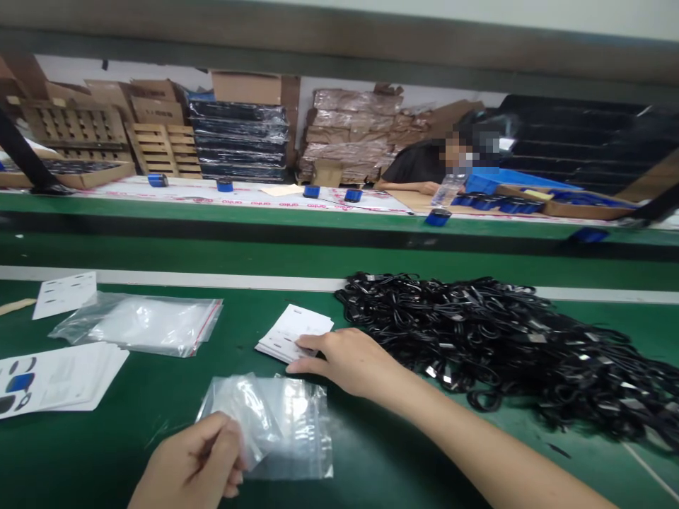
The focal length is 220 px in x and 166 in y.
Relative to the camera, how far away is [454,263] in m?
0.73

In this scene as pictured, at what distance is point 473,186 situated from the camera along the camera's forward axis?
1.41 m

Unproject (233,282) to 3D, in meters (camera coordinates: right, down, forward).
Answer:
(-0.189, 0.067, 0.367)

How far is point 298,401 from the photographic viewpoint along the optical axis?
0.772ft

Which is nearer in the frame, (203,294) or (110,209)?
(203,294)

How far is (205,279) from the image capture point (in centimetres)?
35.9

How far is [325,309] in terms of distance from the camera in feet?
1.19

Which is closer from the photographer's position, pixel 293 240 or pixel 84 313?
pixel 84 313

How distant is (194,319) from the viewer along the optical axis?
0.918 ft

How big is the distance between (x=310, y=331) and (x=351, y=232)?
426 mm

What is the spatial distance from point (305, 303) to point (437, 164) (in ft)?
3.66

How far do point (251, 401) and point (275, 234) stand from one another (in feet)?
1.62

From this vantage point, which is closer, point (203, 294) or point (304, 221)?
point (203, 294)

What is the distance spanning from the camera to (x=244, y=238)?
1.913ft

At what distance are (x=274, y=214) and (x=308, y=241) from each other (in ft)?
0.53

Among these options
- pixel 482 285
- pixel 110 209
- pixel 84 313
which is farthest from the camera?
pixel 110 209

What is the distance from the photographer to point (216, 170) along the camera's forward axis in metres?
2.45

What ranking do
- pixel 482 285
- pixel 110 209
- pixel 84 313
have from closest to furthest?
pixel 84 313
pixel 482 285
pixel 110 209

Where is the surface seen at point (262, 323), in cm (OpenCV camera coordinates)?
(-11.6, 13.7, 31.6)

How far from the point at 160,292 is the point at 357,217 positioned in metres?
0.60

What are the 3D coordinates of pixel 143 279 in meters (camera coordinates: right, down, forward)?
(-0.347, 0.059, 0.332)

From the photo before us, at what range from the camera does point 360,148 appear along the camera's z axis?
3.11 m

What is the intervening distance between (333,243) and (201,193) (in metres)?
0.54
